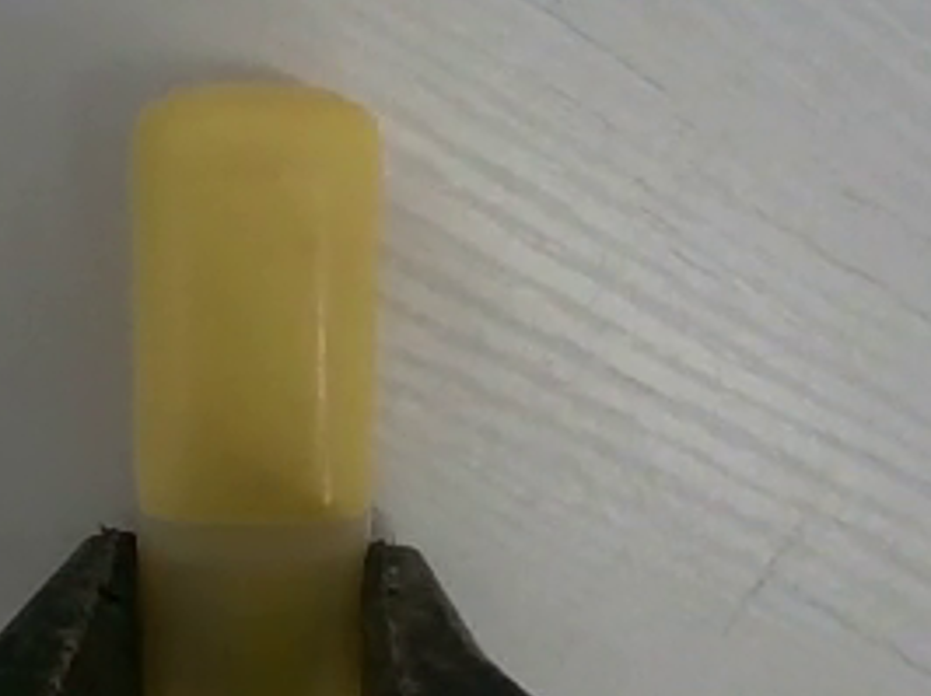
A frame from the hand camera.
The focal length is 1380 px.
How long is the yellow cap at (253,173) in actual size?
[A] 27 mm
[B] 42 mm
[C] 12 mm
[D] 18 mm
[B] 42 mm
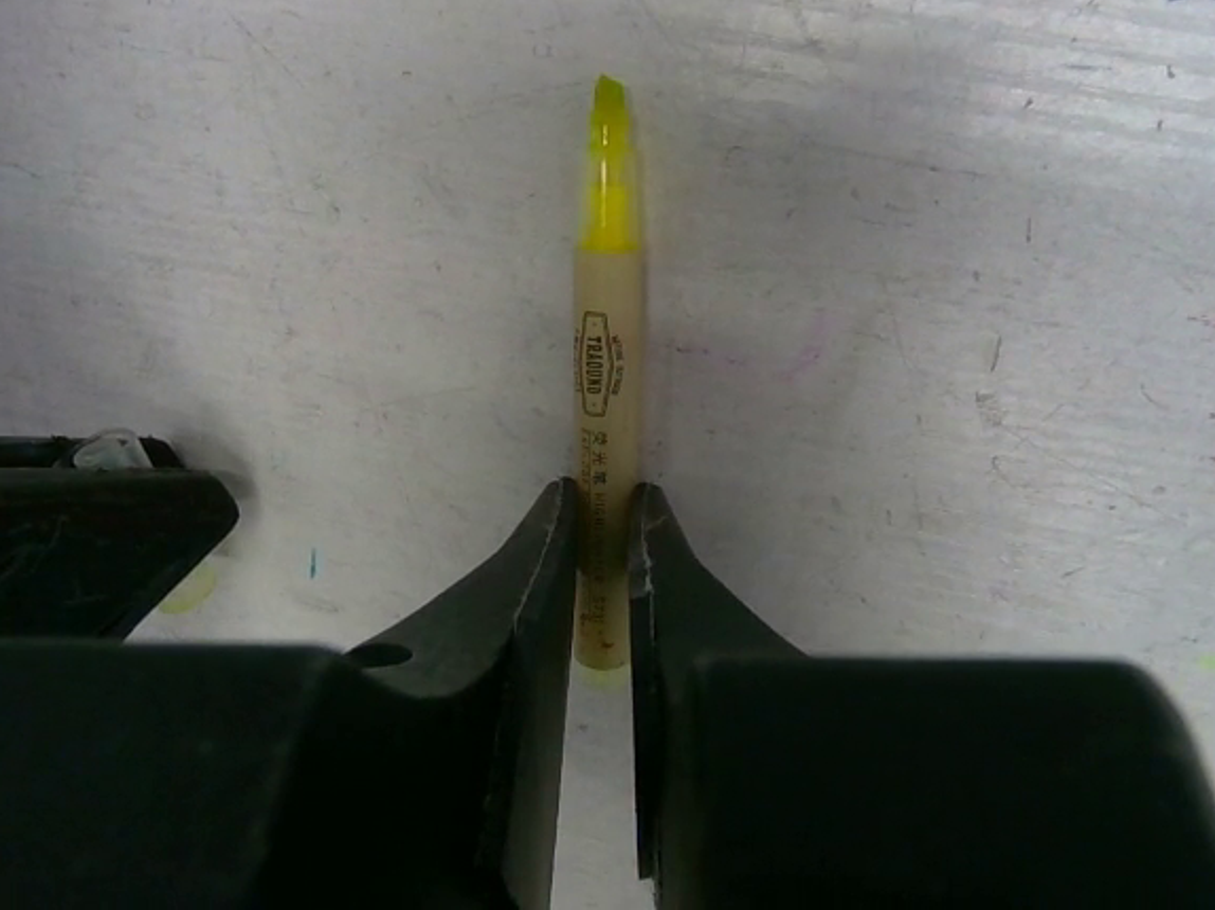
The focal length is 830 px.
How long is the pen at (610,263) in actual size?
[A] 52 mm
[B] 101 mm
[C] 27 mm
[B] 101 mm
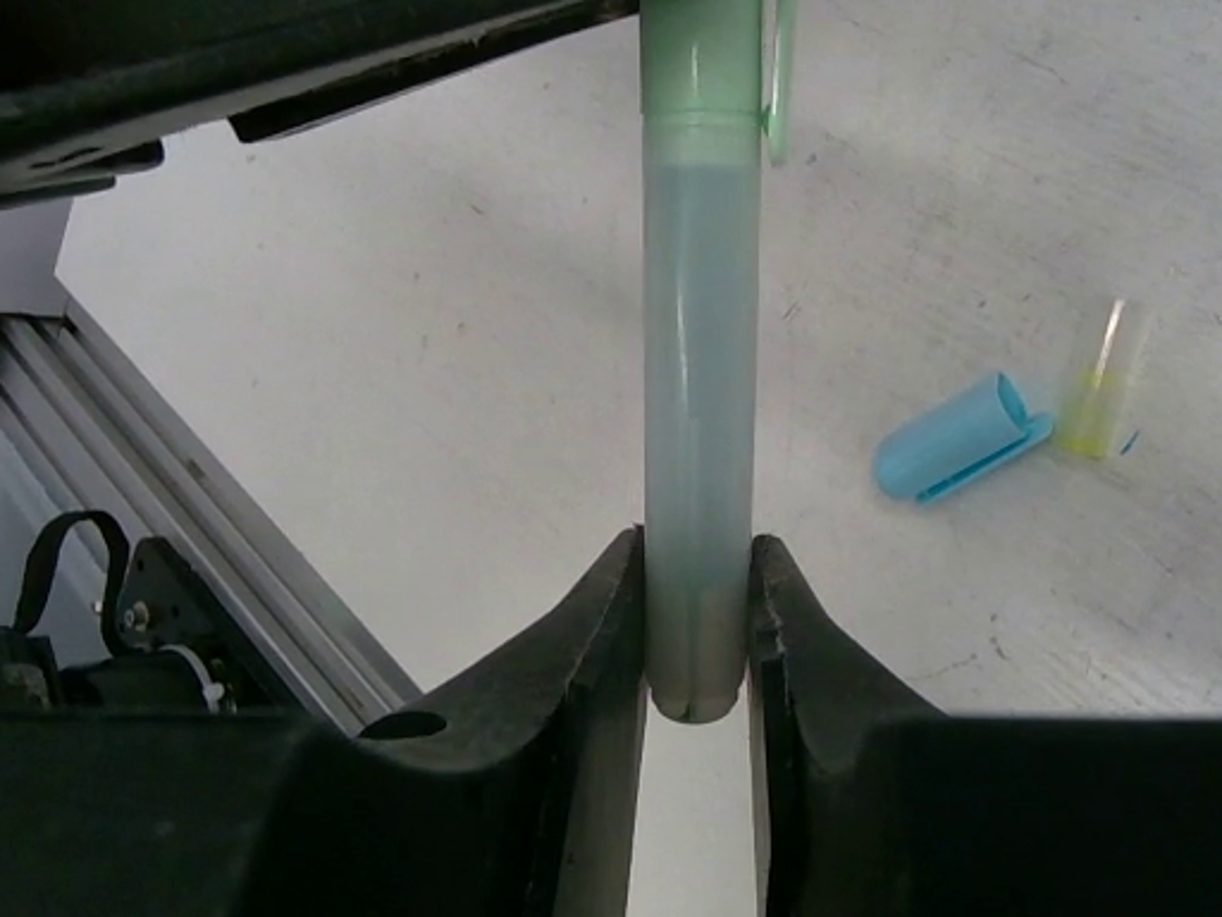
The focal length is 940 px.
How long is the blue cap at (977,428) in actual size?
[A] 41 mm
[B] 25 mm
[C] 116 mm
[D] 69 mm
[A] 41 mm
